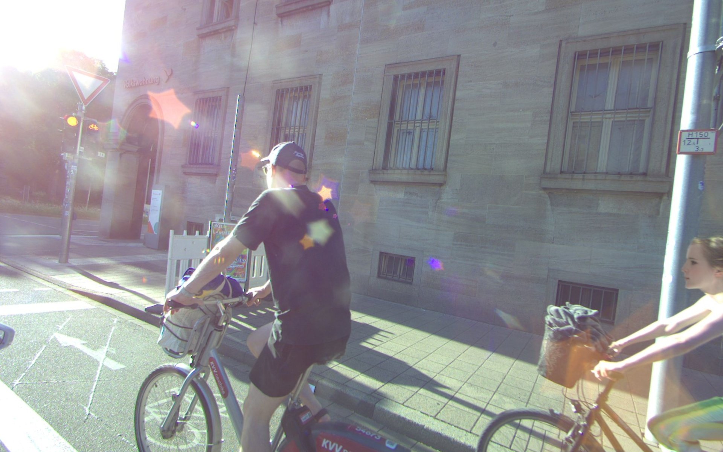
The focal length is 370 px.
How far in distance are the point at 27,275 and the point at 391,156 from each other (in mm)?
7444

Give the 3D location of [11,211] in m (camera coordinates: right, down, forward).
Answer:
(-18.37, -1.24, 19.39)

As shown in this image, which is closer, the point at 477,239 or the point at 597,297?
the point at 597,297

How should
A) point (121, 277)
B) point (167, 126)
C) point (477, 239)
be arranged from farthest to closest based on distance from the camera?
point (167, 126)
point (121, 277)
point (477, 239)

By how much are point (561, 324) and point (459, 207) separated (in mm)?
2532

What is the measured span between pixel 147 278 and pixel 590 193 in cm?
825

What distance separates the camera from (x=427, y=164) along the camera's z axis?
763 cm

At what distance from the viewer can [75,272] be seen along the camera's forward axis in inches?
299

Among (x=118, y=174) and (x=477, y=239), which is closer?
(x=477, y=239)

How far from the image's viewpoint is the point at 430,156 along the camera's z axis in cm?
763

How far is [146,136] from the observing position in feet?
47.4

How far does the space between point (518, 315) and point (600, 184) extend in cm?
238

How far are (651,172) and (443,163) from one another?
10.5ft

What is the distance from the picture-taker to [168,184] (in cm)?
1187

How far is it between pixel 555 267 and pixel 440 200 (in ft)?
7.51

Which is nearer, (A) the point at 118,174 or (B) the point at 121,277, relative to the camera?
(B) the point at 121,277

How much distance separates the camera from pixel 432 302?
23.3 feet

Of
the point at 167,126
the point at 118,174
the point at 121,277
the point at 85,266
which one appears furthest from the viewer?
the point at 118,174

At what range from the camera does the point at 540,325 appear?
20.1 feet

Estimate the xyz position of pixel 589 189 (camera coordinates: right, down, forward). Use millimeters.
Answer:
(3536, -701, 5792)

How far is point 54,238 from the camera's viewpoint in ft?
41.7

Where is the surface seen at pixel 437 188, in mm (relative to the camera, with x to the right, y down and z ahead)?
(1446, -881, 7194)

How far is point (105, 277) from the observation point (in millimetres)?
7442
